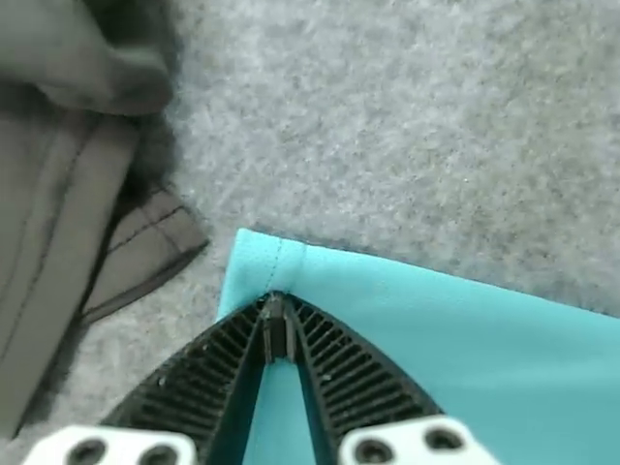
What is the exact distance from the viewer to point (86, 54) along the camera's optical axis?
8.6cm

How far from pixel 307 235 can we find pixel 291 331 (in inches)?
1.06

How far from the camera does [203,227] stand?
121mm

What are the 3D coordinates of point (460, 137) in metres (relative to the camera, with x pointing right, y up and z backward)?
(0.045, 0.026, -0.123)

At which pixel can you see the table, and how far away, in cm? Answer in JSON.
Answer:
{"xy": [417, 127], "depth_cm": 12.2}

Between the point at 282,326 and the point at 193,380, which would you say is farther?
the point at 282,326

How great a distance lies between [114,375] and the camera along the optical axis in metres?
0.124

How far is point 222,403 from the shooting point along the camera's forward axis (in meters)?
0.085

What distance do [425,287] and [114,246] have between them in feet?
0.269

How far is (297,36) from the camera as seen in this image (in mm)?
118

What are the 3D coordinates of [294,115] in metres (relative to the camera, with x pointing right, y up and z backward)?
(-0.001, 0.031, -0.120)

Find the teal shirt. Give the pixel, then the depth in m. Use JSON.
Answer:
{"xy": [436, 339], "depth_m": 0.122}

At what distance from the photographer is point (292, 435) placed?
0.429 ft

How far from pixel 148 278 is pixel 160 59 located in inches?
2.15

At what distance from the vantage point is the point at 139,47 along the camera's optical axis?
0.098 metres

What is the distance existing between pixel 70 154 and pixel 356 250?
0.247 feet

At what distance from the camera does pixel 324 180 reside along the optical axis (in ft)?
0.401

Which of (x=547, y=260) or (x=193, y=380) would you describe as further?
(x=547, y=260)

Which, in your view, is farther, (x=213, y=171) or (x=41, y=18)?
(x=213, y=171)

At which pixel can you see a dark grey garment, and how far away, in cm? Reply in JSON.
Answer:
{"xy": [58, 185], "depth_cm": 10.2}
